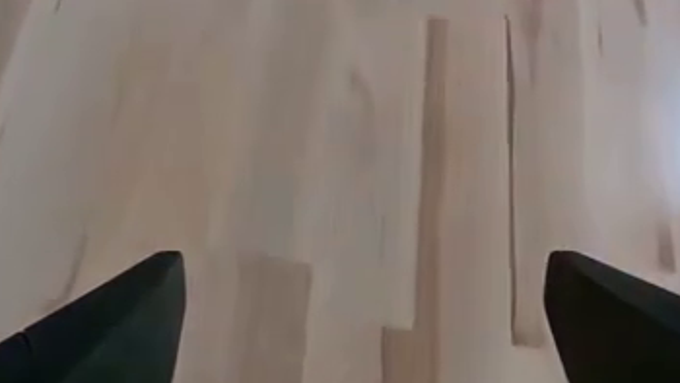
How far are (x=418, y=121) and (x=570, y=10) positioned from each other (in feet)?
0.396

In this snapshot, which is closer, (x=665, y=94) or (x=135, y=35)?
(x=135, y=35)

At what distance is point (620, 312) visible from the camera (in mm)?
86

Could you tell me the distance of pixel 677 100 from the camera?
341 mm

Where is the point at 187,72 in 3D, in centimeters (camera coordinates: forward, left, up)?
(26.6, 6.5, 5.1)

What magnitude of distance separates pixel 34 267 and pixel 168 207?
0.173 feet

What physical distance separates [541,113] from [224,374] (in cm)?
19.4

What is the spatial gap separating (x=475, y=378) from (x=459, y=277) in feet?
0.136

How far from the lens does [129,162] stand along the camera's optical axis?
247 millimetres

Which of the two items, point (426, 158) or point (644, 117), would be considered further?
point (644, 117)

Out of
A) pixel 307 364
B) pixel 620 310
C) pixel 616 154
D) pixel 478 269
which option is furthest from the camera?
pixel 616 154

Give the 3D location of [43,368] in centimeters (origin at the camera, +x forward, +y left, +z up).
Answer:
(6.5, 3.1, -1.8)

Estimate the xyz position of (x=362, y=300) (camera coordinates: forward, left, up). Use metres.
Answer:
(0.255, -0.009, -0.043)

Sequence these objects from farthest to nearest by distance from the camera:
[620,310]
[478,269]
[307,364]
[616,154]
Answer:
1. [616,154]
2. [478,269]
3. [307,364]
4. [620,310]

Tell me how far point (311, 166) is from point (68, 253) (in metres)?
0.102

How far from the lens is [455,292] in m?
0.268

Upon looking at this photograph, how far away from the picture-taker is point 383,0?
308 mm

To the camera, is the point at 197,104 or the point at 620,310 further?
the point at 197,104

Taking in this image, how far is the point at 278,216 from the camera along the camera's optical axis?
257mm

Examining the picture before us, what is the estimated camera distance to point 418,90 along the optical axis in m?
0.297

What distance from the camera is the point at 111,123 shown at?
9.83 inches

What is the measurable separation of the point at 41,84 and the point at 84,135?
27 mm

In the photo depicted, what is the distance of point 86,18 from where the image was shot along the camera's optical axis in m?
0.261
